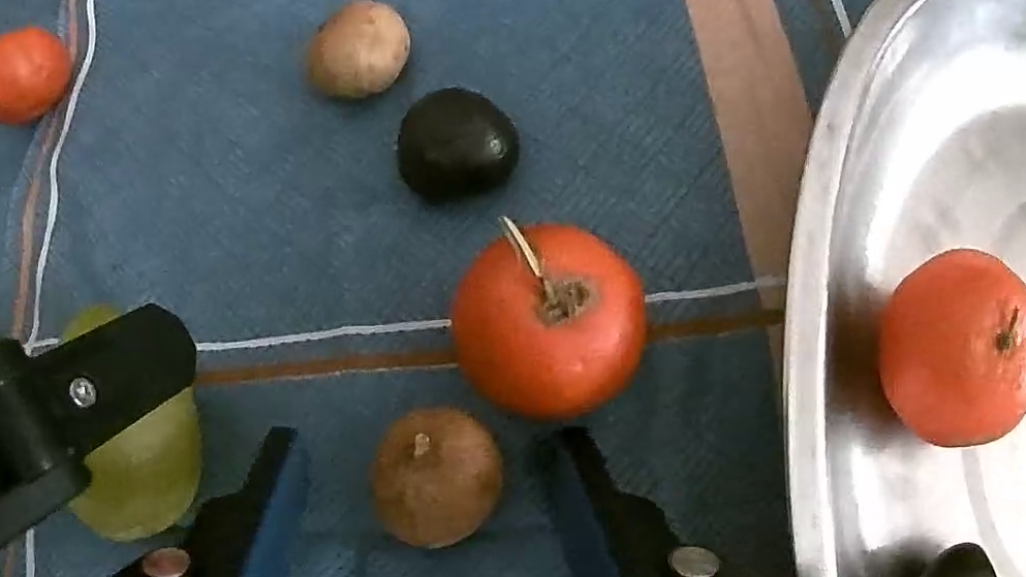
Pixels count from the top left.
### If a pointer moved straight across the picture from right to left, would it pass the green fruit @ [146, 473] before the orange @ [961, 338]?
no

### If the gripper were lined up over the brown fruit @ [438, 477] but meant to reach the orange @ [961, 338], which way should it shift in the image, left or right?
right

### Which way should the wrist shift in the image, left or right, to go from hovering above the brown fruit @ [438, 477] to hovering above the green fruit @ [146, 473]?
left

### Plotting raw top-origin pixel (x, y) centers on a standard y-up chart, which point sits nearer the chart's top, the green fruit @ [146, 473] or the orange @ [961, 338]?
the green fruit

